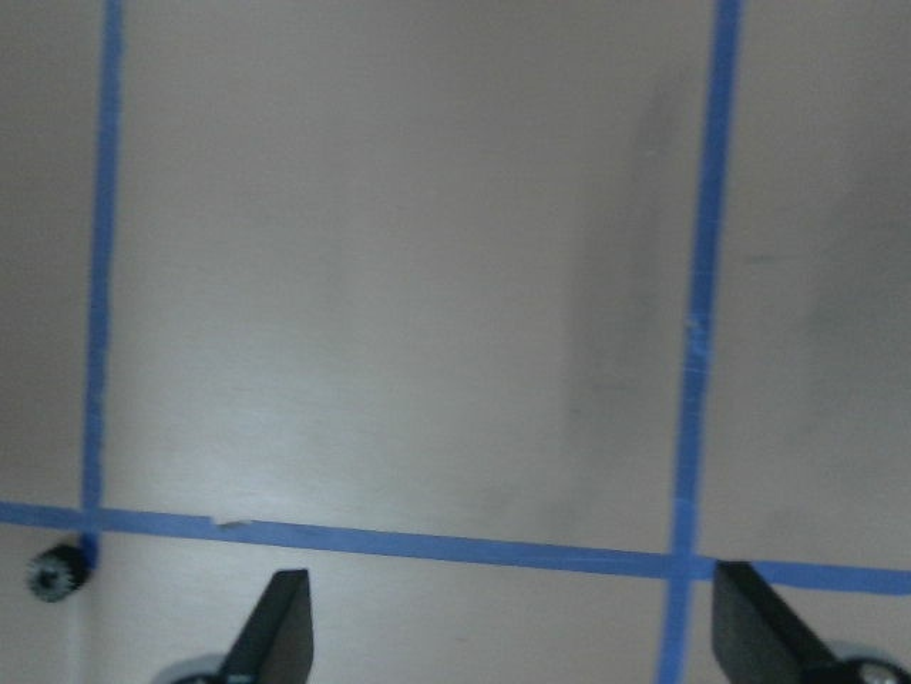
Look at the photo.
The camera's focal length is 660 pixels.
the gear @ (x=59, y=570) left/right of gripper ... left
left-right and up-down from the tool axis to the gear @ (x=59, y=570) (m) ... left: 0.179; down: 0.051
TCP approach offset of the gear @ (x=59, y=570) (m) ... 0.110
